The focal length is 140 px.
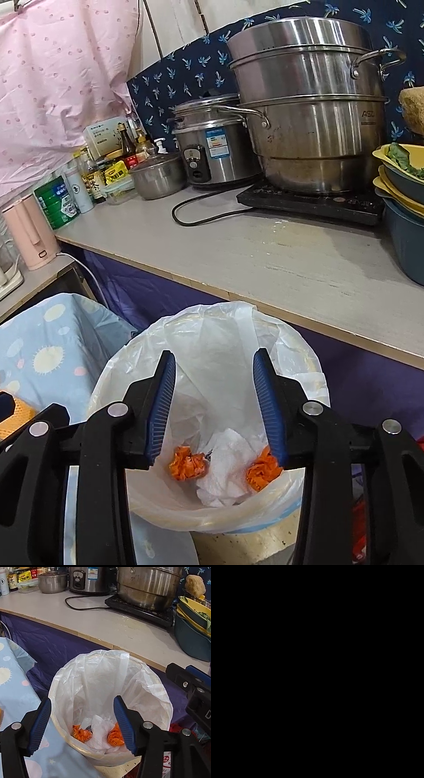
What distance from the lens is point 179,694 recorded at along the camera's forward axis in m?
0.48

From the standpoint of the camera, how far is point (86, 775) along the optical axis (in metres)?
0.19

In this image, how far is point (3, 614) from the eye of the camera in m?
0.60

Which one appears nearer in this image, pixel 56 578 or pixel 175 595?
pixel 175 595

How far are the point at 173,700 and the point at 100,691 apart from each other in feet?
1.04

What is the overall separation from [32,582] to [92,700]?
0.76 m

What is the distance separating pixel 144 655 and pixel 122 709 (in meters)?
0.28

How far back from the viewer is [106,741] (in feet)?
1.28

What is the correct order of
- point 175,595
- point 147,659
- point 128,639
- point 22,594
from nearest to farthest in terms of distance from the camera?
point 147,659
point 128,639
point 175,595
point 22,594

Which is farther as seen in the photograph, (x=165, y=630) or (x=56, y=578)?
(x=56, y=578)

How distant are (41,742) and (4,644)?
0.34 meters

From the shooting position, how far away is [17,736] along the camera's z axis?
59mm

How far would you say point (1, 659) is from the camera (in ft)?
1.01

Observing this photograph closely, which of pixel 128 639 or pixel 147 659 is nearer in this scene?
pixel 147 659

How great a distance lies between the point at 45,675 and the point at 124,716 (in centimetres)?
80.0

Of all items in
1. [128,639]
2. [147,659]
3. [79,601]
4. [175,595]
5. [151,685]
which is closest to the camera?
[151,685]

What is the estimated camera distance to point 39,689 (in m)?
0.88

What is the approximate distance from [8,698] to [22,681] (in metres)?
0.06

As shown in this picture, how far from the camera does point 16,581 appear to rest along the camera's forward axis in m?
0.66

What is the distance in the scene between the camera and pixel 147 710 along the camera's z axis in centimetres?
32.6

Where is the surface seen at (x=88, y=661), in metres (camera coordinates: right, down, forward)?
(-0.040, -0.027, 0.332)

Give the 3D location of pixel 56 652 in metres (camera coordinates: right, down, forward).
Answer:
(-0.229, -0.092, 0.614)

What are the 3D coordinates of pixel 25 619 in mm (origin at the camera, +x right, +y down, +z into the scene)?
(-380, -256, 552)
